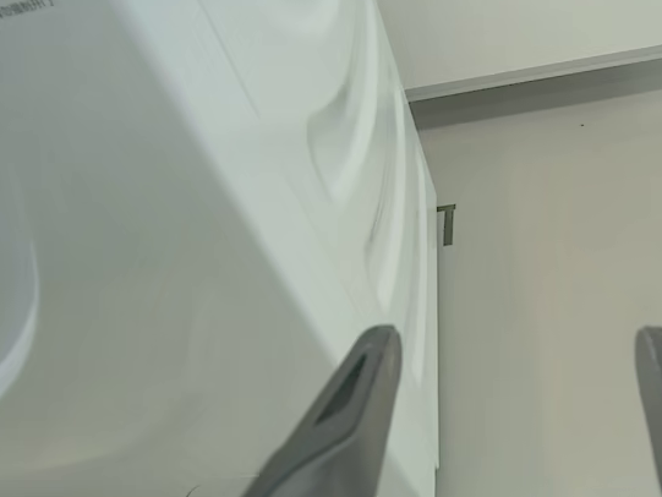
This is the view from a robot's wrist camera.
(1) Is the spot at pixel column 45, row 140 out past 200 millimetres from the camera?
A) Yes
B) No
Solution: A
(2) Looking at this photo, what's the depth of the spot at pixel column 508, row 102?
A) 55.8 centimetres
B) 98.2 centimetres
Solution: B
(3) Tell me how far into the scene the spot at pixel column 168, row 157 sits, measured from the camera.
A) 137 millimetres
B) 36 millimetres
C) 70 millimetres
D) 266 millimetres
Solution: D
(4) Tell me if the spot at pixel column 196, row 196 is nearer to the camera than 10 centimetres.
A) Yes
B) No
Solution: B
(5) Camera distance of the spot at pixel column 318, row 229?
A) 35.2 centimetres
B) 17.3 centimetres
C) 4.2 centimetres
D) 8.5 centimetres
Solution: A
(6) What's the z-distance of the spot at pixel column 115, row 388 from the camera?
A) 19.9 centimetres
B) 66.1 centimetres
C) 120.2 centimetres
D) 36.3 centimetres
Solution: D
